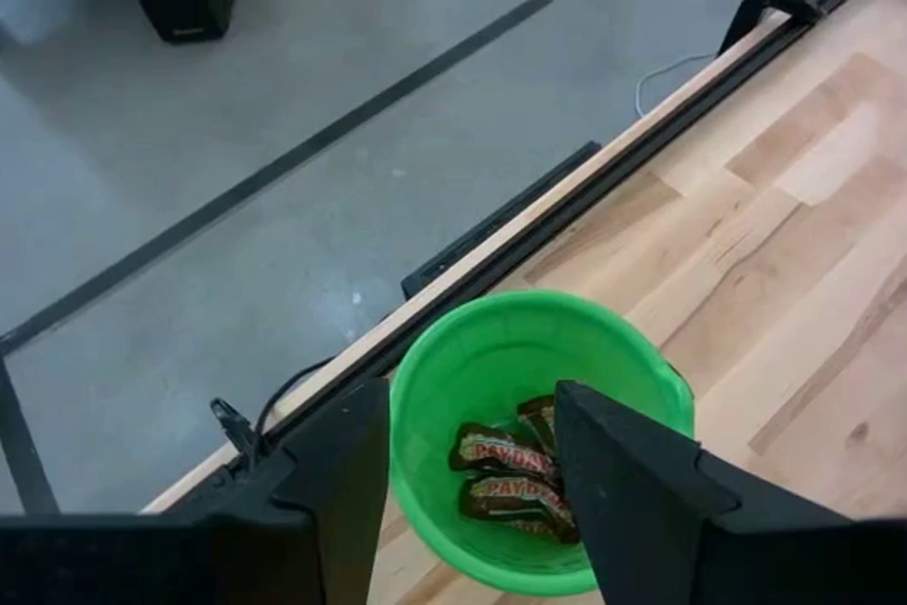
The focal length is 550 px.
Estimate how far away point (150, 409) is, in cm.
141.0
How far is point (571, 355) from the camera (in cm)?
36.2
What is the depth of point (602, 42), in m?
1.832
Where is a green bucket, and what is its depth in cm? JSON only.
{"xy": [523, 338], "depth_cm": 36.2}
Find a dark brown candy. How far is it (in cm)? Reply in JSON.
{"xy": [511, 498], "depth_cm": 37.2}
